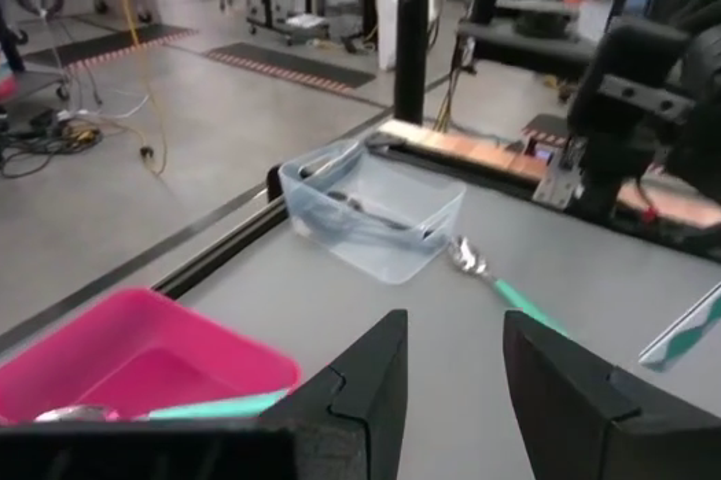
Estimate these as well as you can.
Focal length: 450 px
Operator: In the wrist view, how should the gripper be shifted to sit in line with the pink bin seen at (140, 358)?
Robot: 258 millimetres to the left / 169 millimetres down
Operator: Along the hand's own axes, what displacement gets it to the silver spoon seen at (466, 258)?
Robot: 48 millimetres to the right / 139 millimetres down / 413 millimetres forward
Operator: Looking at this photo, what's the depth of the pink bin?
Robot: 393 millimetres
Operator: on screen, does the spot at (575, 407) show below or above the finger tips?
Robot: below
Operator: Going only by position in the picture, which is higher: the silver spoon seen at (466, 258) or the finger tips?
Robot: the silver spoon seen at (466, 258)
